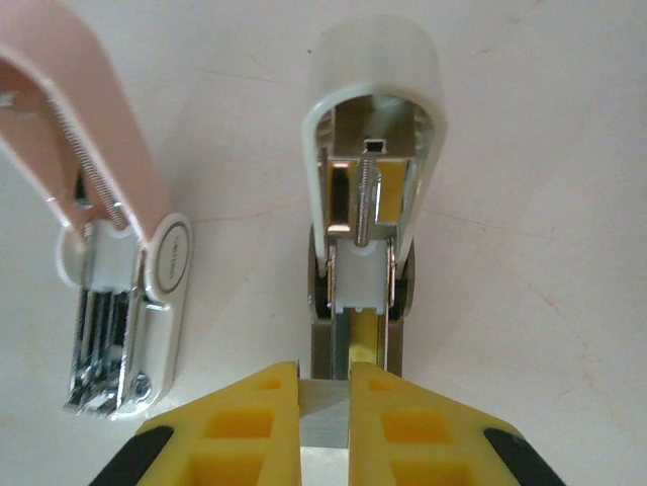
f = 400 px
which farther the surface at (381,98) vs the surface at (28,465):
the surface at (28,465)
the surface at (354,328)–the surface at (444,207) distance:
0.048 meters
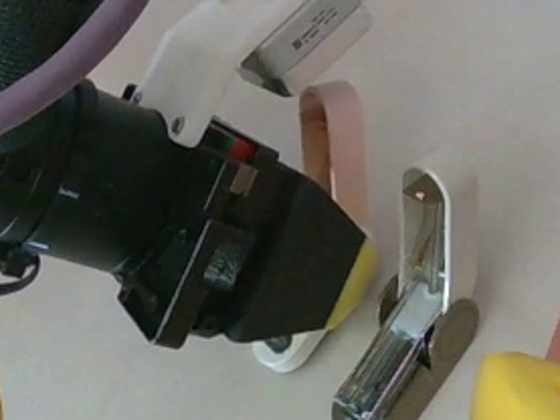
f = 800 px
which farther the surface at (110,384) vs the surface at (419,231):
the surface at (110,384)
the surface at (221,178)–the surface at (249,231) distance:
0.021 meters
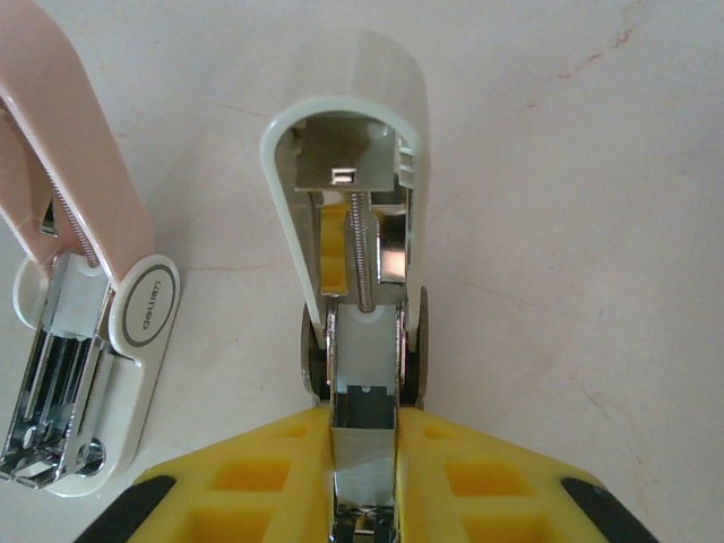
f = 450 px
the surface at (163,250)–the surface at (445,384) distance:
0.086 meters
